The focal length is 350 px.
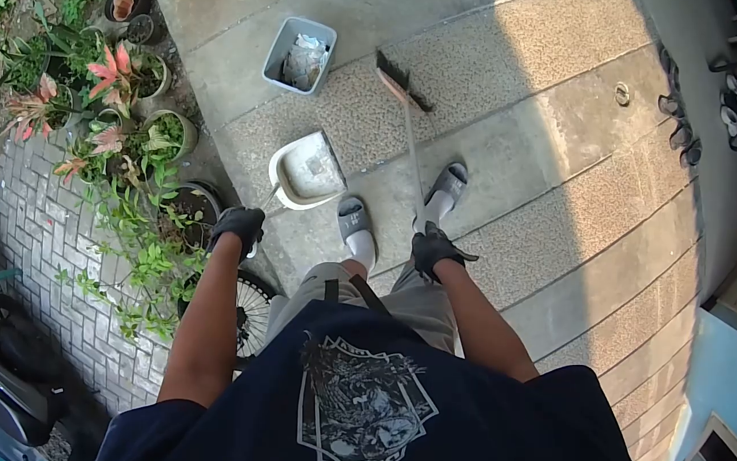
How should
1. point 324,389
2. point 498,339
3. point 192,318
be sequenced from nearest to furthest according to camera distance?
1. point 324,389
2. point 192,318
3. point 498,339

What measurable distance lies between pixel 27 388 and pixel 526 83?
290.9 centimetres

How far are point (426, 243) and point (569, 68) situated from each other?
1.210 metres

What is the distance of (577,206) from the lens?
1.382 m

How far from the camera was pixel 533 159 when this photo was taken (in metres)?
1.340

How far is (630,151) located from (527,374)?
1527 mm

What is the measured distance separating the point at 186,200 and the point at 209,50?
64.2 centimetres

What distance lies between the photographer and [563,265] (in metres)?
1.461

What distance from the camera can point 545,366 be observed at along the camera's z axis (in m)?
1.621

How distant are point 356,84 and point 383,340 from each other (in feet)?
3.541

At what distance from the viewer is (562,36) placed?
47.90 inches

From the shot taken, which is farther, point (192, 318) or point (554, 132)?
point (554, 132)

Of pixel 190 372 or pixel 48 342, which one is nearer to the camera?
pixel 190 372

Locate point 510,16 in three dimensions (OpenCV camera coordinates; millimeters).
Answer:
(640, -865, 1195)

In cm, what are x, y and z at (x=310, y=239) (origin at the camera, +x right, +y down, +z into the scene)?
(-22.9, 3.5, 137.9)

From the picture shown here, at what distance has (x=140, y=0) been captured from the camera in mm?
1122

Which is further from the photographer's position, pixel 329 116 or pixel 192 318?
pixel 329 116

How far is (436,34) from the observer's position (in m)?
1.229

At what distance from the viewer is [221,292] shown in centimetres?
44.7

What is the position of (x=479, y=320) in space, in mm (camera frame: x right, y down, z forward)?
(166, 132, 489)

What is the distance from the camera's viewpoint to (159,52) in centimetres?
129.2

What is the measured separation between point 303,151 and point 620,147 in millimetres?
1474

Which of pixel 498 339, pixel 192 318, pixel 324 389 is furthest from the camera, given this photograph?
pixel 498 339
